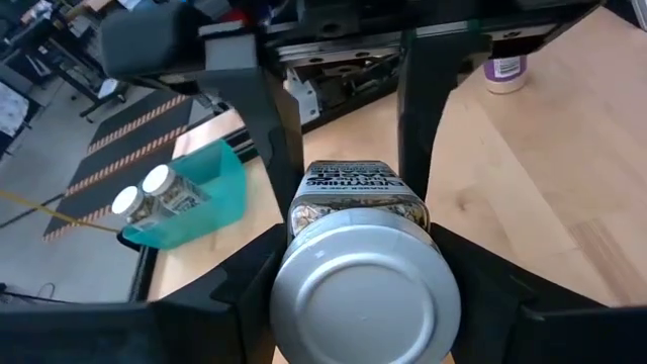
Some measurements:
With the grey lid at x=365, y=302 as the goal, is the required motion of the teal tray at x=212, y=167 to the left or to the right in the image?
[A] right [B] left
A
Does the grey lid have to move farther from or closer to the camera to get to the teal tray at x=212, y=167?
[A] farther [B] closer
A
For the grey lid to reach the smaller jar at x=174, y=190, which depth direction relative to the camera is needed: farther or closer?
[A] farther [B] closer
A
